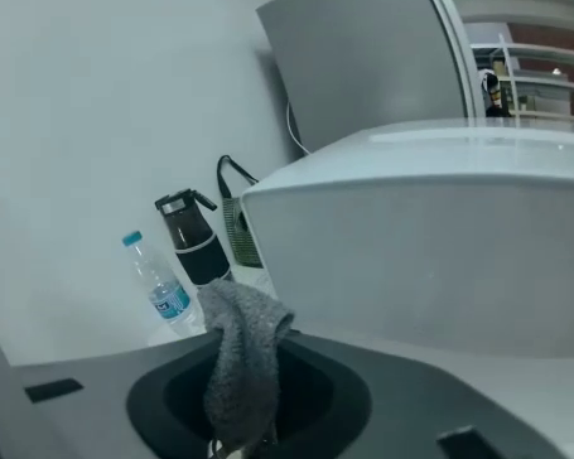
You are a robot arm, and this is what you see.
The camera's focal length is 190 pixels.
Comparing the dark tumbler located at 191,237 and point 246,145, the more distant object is point 246,145.
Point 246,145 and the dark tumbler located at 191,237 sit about 13.9 inches from each other.
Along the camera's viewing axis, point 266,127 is 24.0 inches out.
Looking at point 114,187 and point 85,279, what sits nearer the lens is point 85,279.
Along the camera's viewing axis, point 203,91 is 16.4 inches out.
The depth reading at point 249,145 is 21.4 inches.
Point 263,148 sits 23.4 inches from the camera.
